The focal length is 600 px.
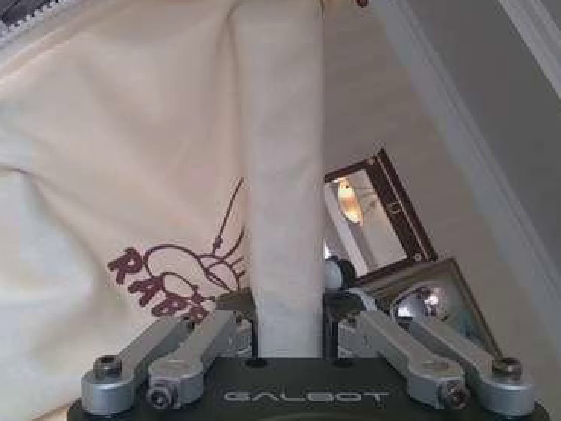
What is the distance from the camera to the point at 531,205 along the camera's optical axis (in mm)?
3527

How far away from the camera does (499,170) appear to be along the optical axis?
12.182 feet

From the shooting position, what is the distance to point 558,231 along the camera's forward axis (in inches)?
131.79

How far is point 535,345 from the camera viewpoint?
3.475m

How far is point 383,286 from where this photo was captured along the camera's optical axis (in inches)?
139.02

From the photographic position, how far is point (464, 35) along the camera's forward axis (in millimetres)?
3454

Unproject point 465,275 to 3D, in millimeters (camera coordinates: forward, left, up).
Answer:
(3592, -1088, -376)

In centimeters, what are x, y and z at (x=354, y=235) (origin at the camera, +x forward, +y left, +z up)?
(362.3, -44.0, -14.5)

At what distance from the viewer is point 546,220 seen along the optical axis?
3.428 m

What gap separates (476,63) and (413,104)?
53.4cm

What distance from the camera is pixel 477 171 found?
12.344ft

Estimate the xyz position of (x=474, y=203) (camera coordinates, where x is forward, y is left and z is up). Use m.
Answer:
(3.708, -1.187, 0.048)

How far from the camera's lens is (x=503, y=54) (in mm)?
3138

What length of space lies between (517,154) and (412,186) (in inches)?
25.16
